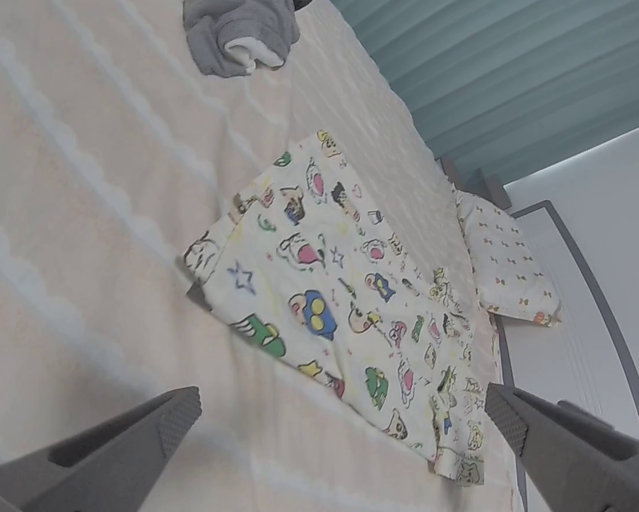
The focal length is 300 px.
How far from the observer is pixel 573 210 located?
1196 millimetres

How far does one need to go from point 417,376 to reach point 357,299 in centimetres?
14.5

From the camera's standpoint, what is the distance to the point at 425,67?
132.6 cm

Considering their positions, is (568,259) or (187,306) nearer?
(187,306)

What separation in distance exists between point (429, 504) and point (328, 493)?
0.699ft

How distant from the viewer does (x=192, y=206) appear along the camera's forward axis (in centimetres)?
22.3

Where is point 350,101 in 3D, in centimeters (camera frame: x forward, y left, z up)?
(62.7, -6.6, 34.6)

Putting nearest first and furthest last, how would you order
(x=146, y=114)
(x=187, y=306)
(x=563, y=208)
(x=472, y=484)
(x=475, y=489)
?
(x=187, y=306) < (x=146, y=114) < (x=472, y=484) < (x=475, y=489) < (x=563, y=208)

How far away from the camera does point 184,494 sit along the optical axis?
14.4cm

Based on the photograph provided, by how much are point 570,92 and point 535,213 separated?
73.1cm

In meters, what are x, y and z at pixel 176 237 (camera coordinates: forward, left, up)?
(0.205, 0.103, 0.012)

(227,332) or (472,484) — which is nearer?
(227,332)

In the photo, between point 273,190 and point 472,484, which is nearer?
point 273,190

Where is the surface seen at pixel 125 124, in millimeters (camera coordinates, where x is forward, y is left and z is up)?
(197, 151, 99)

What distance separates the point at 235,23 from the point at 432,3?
1384 millimetres

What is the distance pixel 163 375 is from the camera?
165mm

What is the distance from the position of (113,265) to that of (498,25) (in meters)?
1.748

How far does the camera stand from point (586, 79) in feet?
3.583

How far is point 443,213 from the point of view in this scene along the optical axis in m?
0.979

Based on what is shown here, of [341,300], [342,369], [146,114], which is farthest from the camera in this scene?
[341,300]

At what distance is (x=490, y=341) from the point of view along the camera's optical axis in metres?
0.897

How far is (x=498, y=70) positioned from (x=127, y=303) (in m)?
1.782

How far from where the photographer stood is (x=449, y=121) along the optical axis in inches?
59.60
